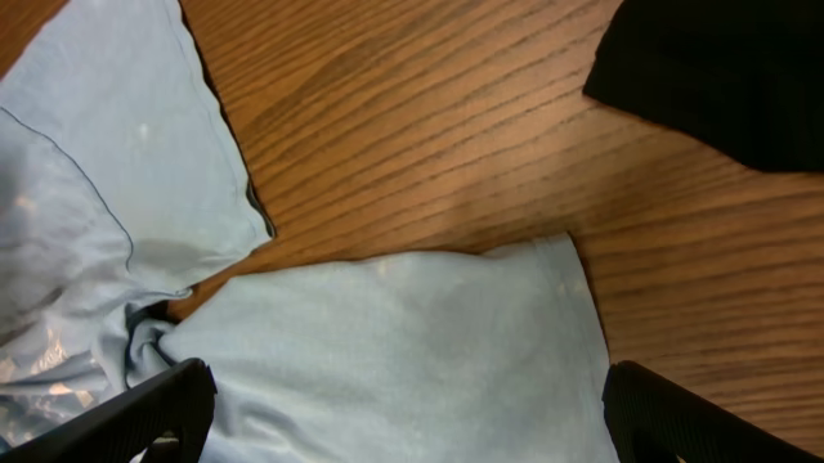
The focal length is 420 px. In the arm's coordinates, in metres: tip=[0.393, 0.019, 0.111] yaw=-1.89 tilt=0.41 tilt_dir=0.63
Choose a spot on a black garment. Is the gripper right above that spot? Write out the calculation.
Black garment: at (711, 63)
Going straight down, the gripper lands at: (490, 256)
Error right in the image ≈ 0.080 m
Error up in the image ≈ 0.083 m
Image right, in the arm's axes = (cos(yaw), sin(yaw)) = (cos(-1.89), sin(-1.89)) = (-0.314, -0.949)
Image up, in the arm's axes = (-sin(yaw), cos(yaw)) = (0.949, -0.314)
Move = error right * image right + error up * image up = 0.080 * (-0.314, -0.949) + 0.083 * (0.949, -0.314) = (0.054, -0.102) m
Target = tip + move = (0.393, 0.019) + (0.054, -0.102) = (0.447, -0.083) m
Length of the move = sqrt(0.054^2 + (-0.102)^2) = 0.115 m
Lined up (within 0.02 m)? 0.115 >= 0.02, so no
